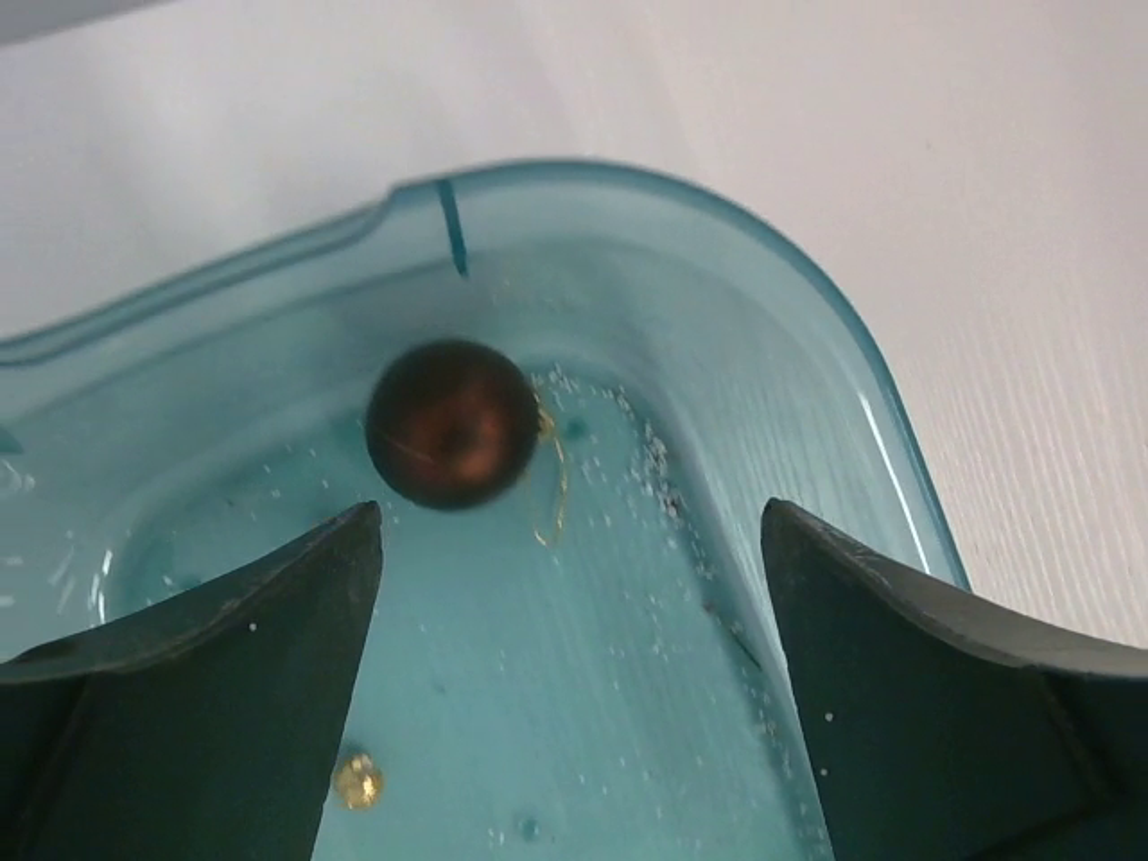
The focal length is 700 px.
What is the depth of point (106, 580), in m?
0.209
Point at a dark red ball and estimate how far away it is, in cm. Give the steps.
Location: (452, 426)
Endpoints: (413, 502), (490, 348)
Size in pixels = √((490 - 413)² + (502 - 348)²) = 172 px
True size ≈ 4.6 cm
Distance = focal length × true size / size in pixels = 700 × 4.6 / 172 = 18.7 cm
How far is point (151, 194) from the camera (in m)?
0.208
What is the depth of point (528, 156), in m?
0.222
